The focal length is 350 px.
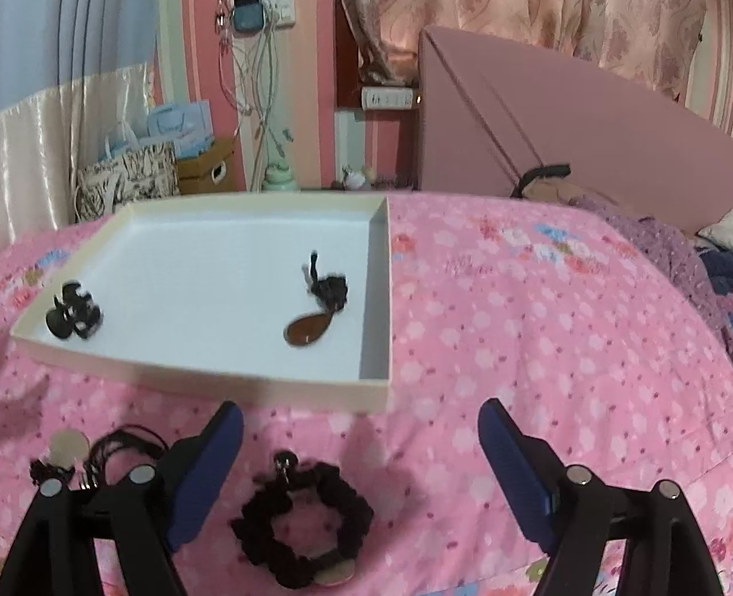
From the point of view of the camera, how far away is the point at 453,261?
1.043 ft

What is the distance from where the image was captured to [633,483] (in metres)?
0.150

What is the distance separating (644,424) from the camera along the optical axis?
18.1 centimetres

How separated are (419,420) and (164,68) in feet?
3.713

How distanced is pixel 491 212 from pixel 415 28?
753mm

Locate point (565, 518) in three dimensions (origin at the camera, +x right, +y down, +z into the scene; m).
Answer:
(0.045, 0.049, 0.058)

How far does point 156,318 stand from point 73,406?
0.104 m

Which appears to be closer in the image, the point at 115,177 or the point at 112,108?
the point at 115,177

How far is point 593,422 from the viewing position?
0.187m

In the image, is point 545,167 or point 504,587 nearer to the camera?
point 504,587

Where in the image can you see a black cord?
[100,451]

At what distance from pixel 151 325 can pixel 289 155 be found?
0.866 m

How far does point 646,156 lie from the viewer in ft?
2.905

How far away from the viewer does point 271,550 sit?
0.422ft

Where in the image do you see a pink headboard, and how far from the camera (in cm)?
[559,119], 83.6 cm

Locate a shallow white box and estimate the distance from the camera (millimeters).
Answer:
(186, 375), 188 millimeters

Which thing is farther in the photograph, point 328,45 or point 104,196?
point 328,45

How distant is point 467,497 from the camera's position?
160mm

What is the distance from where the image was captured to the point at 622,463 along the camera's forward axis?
0.532ft

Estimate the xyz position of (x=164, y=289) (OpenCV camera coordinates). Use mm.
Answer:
(-185, -9, 287)

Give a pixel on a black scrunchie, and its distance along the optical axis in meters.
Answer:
(303,521), 0.150 meters
